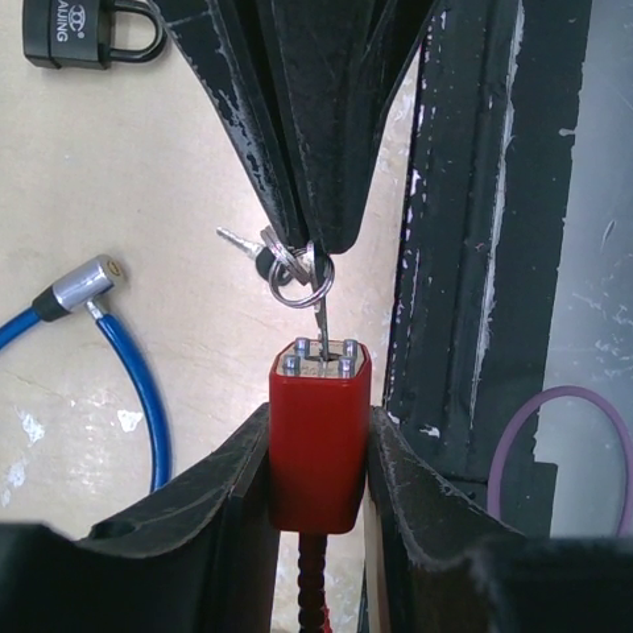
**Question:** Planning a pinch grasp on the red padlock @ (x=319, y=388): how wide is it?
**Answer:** 1.8cm.

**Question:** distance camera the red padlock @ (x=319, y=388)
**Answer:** 10.3cm.

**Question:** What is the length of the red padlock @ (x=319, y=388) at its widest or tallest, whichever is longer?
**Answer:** 3.4cm.

